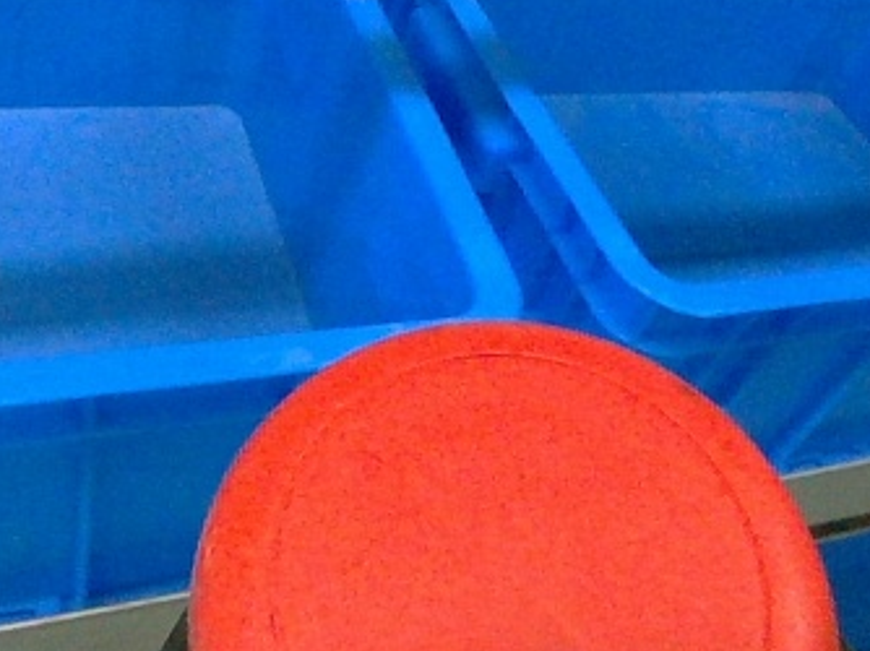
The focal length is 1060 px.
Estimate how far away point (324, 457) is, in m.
0.067
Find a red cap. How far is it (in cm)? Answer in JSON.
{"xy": [517, 592], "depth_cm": 6.1}
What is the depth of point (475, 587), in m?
0.061
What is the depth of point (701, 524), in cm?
6.4
